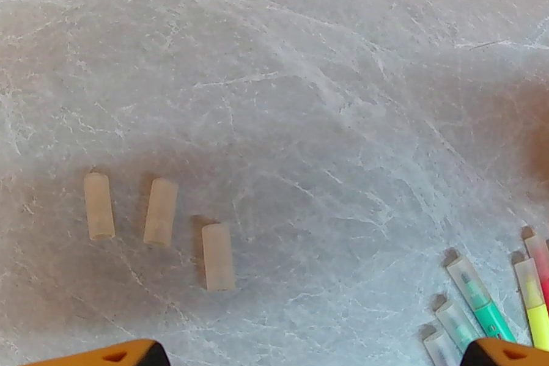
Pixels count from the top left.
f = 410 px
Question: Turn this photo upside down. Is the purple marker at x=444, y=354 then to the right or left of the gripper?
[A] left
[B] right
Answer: A

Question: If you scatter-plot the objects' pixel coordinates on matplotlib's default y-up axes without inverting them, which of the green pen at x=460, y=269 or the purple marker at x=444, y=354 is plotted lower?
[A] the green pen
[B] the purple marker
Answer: A

